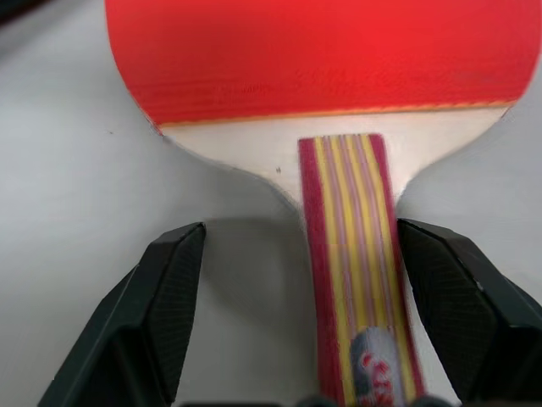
> Looking at this photo, what's the depth of the point at (243, 236)? Tell me briefly.
4.2in or so.
> Let me know the depth of the point at (44, 277). Tell me briefly.
Estimated at 4.0in.
> In this picture, how far from the camera is the point at (254, 349)? Tell me briefly.
Roughly 3.8in from the viewpoint.
> I want to know how far the point at (62, 228) is from the camera. Tell me briefly.
4.2in.
> Quick one: depth of the point at (201, 123)? Answer in a sentence.
It's roughly 4.0in from the lens.
> What's the length of the vector from the point at (243, 236) to the point at (254, 349)? Tell me briefly.
Estimated: 1.3in.
> Please tell me the depth of the point at (163, 214) as seen from the camera. Tell me briefly.
Looks like 4.2in.
